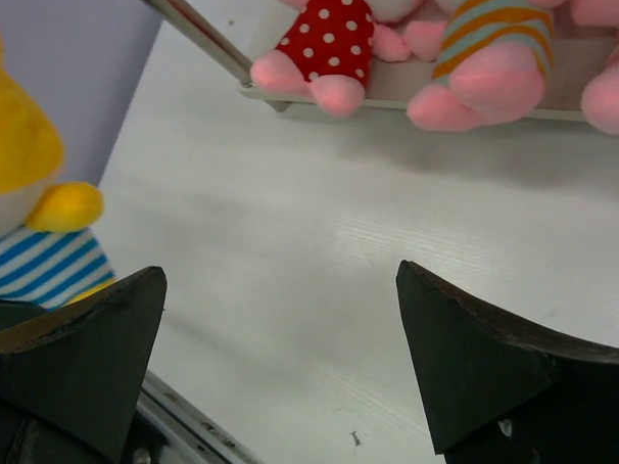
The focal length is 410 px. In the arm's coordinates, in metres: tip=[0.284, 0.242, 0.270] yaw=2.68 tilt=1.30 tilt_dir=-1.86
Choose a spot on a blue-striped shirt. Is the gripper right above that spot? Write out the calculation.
Blue-striped shirt: at (43, 269)
Going straight down, the gripper lands at: (443, 332)
Offset right in the image ≈ -0.157 m
Offset up in the image ≈ 0.024 m
Image right, in the arm's axes = (cos(yaw), sin(yaw)) = (cos(2.68), sin(2.68)) = (-0.895, 0.445)
Image up, in the arm's axes = (-sin(yaw), cos(yaw)) = (-0.445, -0.895)
Move = offset right × image right + offset up × image up = -0.157 × (-0.895, 0.445) + 0.024 × (-0.445, -0.895) = (0.130, -0.091) m
Target = tip + move = (0.284, 0.242) + (0.130, -0.091) = (0.414, 0.151) m
Length of the move = √(0.130² + (-0.091)²) = 0.159 m
Lined up (within 0.02 m)? 0.159 ≥ 0.02, so no
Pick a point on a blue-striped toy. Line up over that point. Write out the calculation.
Blue-striped toy: at (34, 251)
Going straight down, the gripper lands at: (443, 332)
Offset right in the image ≈ -0.152 m
Offset up in the image ≈ 0.030 m
Image right, in the arm's axes = (cos(yaw), sin(yaw)) = (cos(2.68), sin(2.68)) = (-0.895, 0.445)
Image up, in the arm's axes = (-sin(yaw), cos(yaw)) = (-0.445, -0.895)
Move = offset right × image right + offset up × image up = -0.152 × (-0.895, 0.445) + 0.030 × (-0.445, -0.895) = (0.123, -0.094) m
Target = tip + move = (0.284, 0.242) + (0.123, -0.094) = (0.407, 0.148) m
Length of the move = √(0.123² + (-0.094)²) = 0.155 m
Already lined up (within 0.02 m)? 0.155 ≥ 0.02, so no
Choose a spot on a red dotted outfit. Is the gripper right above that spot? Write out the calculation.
Red dotted outfit: at (329, 40)
Going straight down, the gripper lands at: (443, 332)
Offset right in the image ≈ -0.025 m
Offset up in the image ≈ 0.219 m
Image right, in the arm's axes = (cos(yaw), sin(yaw)) = (cos(2.68), sin(2.68)) = (-0.895, 0.445)
Image up, in the arm's axes = (-sin(yaw), cos(yaw)) = (-0.445, -0.895)
Move = offset right × image right + offset up × image up = -0.025 × (-0.895, 0.445) + 0.219 × (-0.445, -0.895) = (-0.075, -0.207) m
Target = tip + move = (0.284, 0.242) + (-0.075, -0.207) = (0.209, 0.035) m
Length of the move = √((-0.075)² + (-0.207)²) = 0.220 m
Lined up (within 0.02 m)? 0.220 ≥ 0.02, so no
